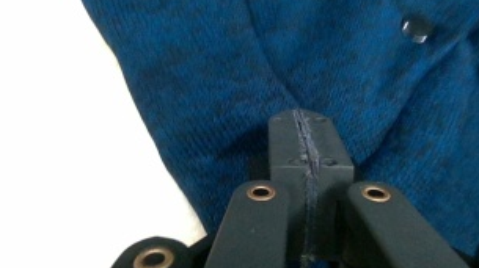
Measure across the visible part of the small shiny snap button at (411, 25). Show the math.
Real size ≈ 1.1 cm
Edges: (402, 19), (427, 36)
Size in pixels = sqrt((427 - 402)^2 + (36 - 19)^2) = 30 px
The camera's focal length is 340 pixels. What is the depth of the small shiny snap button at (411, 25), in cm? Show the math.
Distance = focal length * real size / size in pixels = 340 * 1.1 / 30 = 12.5 cm
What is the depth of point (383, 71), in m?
0.114
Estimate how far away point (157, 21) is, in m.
0.114
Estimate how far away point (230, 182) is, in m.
0.092
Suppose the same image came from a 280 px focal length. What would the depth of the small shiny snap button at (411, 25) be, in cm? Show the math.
Distance = focal length * real size / size in pixels = 280 * 1.1 / 30 = 10.3 cm
